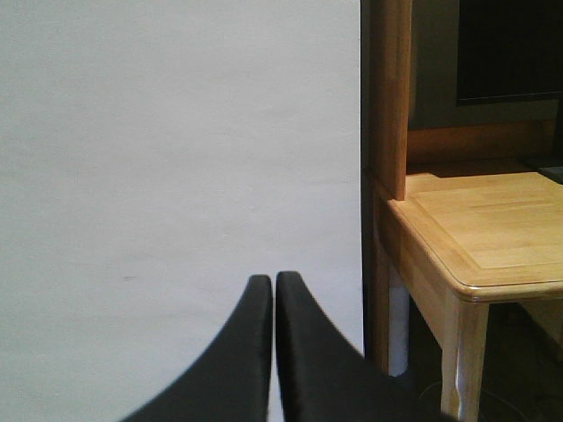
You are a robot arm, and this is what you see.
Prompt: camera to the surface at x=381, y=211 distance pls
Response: 89.3 centimeters from the camera.

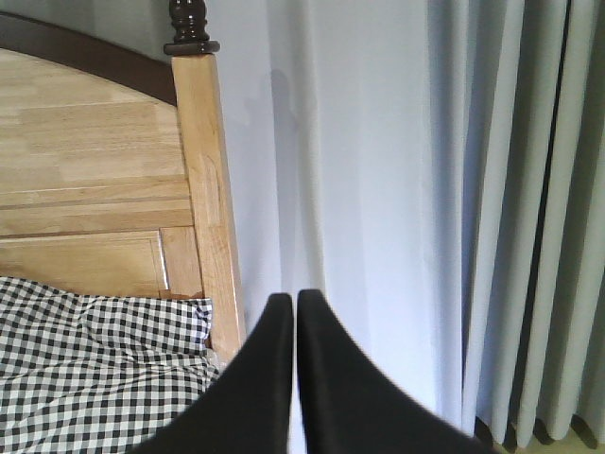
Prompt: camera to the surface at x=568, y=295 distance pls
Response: 112.3 centimeters from the camera.

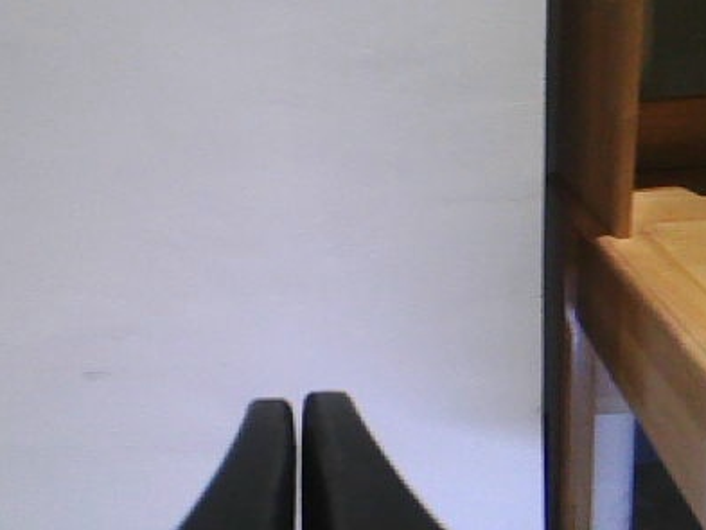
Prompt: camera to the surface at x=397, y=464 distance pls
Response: 87.5 centimeters from the camera.

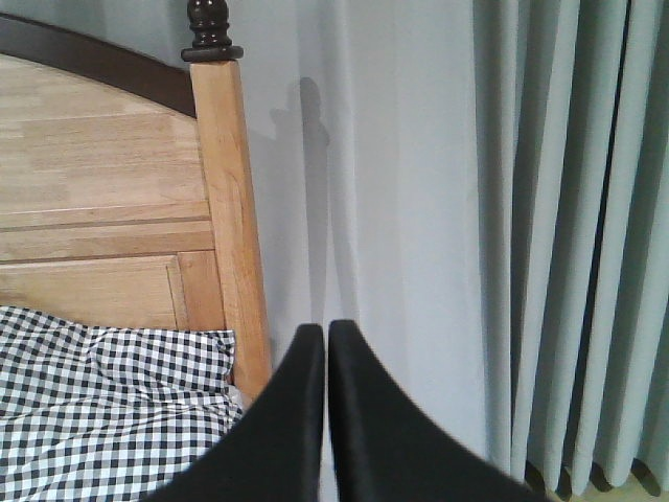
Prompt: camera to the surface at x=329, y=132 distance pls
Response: 90.3 centimeters from the camera.

